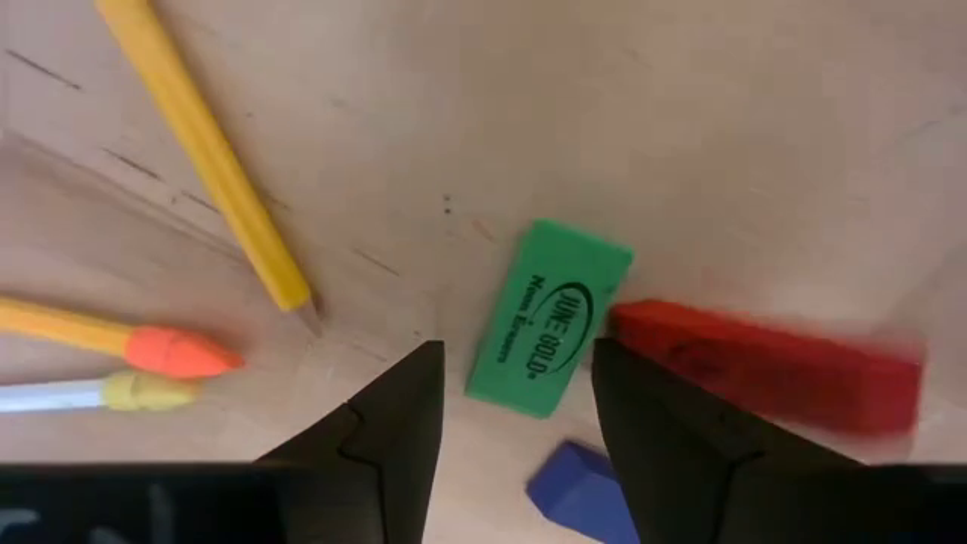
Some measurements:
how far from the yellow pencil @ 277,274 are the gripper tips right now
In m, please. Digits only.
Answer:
0.055
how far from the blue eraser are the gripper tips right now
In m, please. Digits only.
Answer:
0.036
